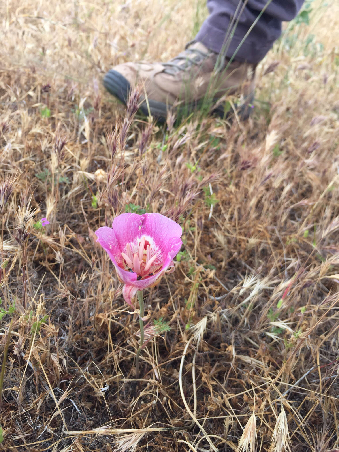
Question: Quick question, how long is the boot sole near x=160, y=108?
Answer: 27 centimeters.

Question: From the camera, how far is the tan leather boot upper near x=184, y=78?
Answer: 94 centimeters.

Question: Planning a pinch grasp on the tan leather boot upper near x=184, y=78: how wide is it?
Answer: 10 centimeters.

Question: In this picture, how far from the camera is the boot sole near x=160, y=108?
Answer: 94 centimeters.

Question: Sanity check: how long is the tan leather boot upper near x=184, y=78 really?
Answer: 29 centimeters.

